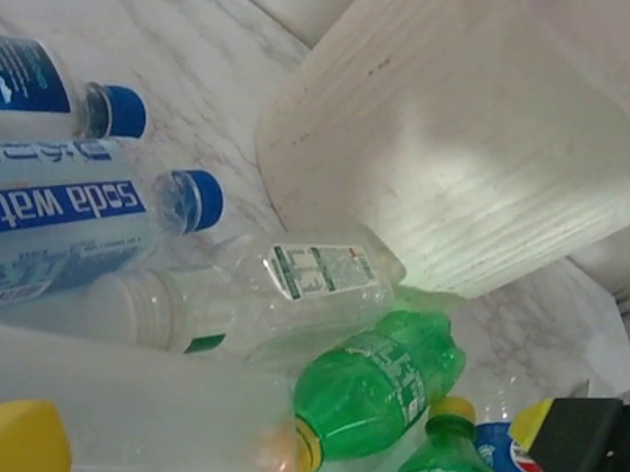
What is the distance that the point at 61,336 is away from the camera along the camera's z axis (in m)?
0.22

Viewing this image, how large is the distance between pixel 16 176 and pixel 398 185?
8.11 inches

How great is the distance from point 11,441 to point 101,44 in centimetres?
35.0

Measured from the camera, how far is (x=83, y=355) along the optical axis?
22.1 cm

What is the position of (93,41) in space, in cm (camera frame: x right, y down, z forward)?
(-13.5, -11.9, 38.8)

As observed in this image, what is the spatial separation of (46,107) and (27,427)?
205 millimetres

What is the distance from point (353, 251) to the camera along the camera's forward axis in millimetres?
354

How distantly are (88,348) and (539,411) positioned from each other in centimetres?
24.6

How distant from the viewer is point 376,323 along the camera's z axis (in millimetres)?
359

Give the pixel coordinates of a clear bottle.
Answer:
(74,413)

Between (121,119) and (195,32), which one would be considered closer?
(121,119)

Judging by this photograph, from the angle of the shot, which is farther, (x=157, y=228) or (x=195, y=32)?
(x=195, y=32)

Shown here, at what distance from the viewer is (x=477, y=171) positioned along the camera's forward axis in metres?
0.34

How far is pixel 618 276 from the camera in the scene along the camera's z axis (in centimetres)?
84.2

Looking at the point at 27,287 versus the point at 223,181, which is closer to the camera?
the point at 27,287

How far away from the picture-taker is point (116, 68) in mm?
391

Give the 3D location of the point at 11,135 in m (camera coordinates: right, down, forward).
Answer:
(-0.118, -0.039, 0.250)

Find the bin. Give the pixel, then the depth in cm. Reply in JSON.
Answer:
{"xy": [527, 107], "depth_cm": 30.7}

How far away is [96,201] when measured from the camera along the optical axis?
0.25 m
